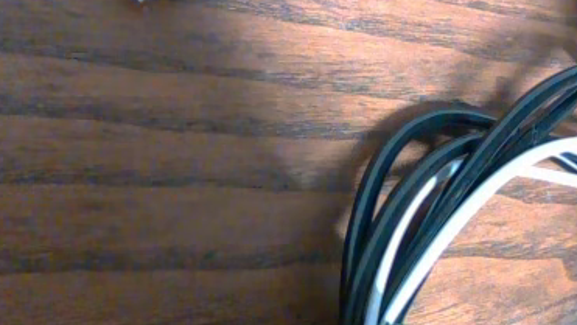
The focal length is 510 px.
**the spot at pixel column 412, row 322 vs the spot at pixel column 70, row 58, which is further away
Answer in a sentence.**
My answer is the spot at pixel column 412, row 322.

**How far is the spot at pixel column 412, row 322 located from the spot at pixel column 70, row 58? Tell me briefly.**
Around 84 millimeters.

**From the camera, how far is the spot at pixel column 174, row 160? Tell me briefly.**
Looks like 91 millimeters.

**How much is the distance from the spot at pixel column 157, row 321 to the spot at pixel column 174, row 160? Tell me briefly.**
About 27 millimeters, straight-line.

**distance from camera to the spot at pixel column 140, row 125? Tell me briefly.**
Looks like 89 millimeters.

